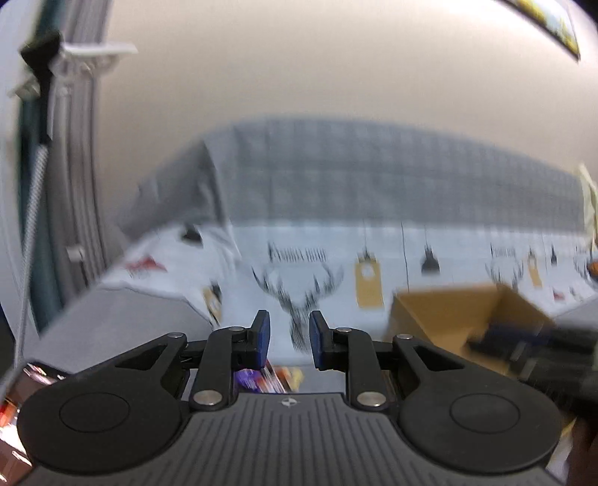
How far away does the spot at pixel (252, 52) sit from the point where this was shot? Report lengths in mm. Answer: ~656 millimeters
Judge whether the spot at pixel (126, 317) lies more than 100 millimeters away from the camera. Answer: yes
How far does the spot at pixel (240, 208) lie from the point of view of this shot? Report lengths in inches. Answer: ~24 inches
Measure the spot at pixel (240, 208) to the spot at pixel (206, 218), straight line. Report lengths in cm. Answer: ~8 centimeters
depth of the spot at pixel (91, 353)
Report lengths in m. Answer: ~0.19 meters
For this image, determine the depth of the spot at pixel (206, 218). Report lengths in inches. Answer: ~23 inches
